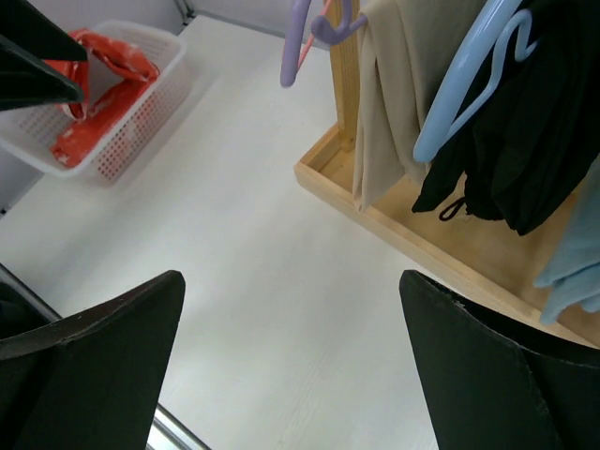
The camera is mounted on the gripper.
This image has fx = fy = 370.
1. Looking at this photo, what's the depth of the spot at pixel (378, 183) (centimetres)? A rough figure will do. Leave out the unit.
37
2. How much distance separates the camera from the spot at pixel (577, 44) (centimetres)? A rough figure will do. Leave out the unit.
21
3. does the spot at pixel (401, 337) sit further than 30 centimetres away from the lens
yes
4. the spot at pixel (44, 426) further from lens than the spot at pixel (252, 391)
no
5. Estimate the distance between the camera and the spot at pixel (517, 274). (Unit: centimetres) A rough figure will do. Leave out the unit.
50
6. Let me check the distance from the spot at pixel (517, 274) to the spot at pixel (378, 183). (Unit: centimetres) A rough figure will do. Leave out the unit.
28
